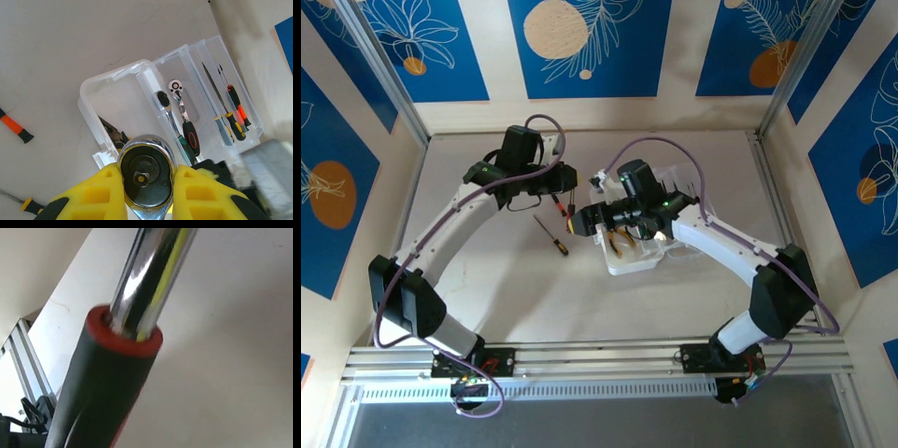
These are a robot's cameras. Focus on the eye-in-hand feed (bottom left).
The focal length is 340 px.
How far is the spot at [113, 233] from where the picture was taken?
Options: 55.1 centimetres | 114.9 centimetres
55.1 centimetres
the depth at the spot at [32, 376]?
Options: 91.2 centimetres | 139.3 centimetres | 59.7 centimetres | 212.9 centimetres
59.7 centimetres
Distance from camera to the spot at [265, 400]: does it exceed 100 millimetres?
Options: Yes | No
Yes
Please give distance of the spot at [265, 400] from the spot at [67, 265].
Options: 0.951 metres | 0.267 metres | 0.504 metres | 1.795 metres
0.504 metres
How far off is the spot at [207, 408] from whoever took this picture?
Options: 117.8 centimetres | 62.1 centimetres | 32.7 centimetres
32.7 centimetres
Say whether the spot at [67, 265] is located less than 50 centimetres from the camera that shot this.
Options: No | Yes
No
